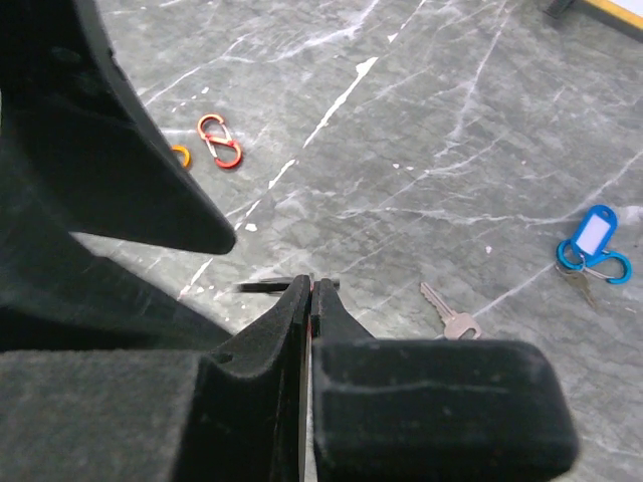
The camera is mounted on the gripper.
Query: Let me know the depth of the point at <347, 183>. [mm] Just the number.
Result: 307
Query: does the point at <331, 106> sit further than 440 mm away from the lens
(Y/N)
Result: N
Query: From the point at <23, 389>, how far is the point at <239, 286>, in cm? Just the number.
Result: 26.2
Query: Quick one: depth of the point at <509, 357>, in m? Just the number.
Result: 0.042
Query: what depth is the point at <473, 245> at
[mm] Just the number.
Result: 290
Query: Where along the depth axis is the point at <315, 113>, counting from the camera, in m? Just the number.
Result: 0.322
